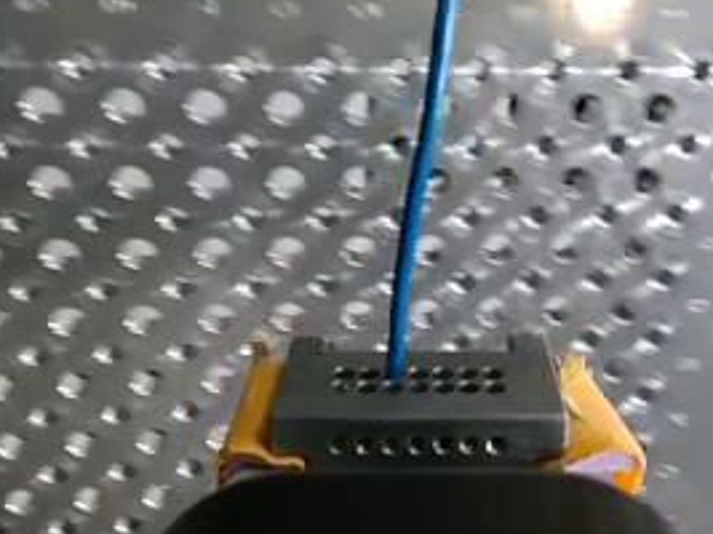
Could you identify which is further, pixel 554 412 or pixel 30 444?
pixel 30 444

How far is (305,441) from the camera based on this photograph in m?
0.110

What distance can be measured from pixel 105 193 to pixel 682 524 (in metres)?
0.210

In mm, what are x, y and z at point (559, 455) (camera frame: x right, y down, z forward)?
(28, 26, 109)

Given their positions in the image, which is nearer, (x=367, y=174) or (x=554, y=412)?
(x=554, y=412)

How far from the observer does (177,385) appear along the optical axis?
0.237 meters

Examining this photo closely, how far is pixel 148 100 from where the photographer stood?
206mm

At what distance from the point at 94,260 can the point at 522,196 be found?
0.117m

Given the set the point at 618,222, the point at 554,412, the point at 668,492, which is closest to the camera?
the point at 554,412

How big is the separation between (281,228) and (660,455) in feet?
0.467

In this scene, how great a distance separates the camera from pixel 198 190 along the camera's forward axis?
0.706 ft

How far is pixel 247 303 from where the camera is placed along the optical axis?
22.8 centimetres

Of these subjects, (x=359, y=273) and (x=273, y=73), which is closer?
(x=273, y=73)

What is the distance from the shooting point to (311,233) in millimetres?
221

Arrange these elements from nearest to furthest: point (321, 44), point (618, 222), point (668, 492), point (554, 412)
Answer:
point (554, 412)
point (321, 44)
point (618, 222)
point (668, 492)

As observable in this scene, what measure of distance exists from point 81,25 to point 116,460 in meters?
0.125

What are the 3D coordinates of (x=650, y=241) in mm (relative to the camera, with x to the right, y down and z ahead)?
(84, -7, 226)

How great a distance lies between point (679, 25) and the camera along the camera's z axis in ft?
0.669

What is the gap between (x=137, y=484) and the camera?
0.248 meters

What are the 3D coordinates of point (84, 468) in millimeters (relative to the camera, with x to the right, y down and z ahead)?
(-81, 60, 245)

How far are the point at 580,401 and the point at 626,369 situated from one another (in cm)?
13.4

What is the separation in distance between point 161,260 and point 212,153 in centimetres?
3.3

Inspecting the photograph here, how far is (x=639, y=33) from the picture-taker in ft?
0.670
